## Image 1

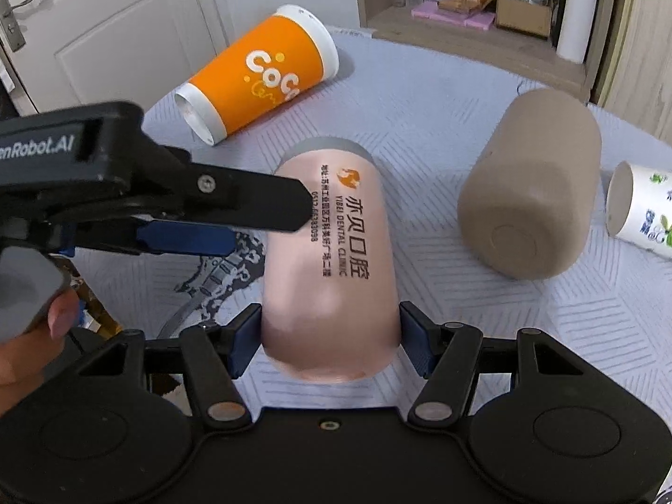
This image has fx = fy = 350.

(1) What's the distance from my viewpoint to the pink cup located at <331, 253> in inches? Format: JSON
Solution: {"answer_in": 5.0}
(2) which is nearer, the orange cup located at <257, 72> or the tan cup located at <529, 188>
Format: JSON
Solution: {"answer": "tan cup"}
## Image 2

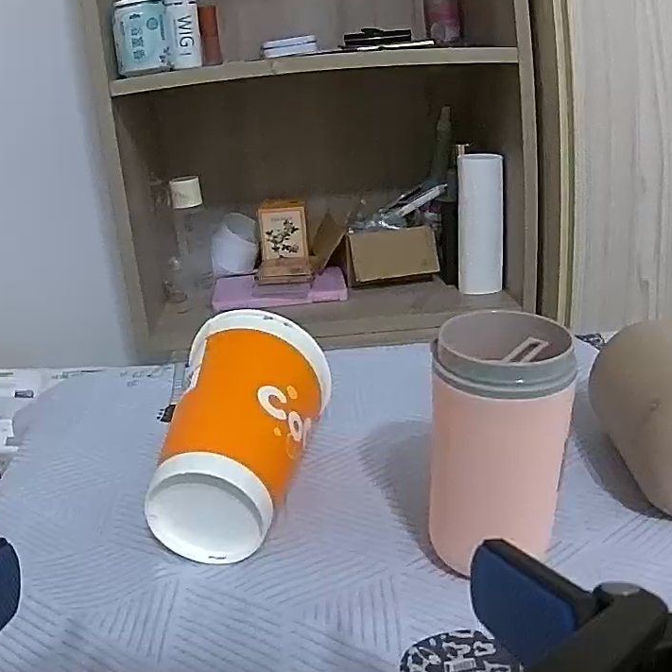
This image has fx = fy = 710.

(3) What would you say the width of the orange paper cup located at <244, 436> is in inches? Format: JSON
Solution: {"answer_in": 2.8}
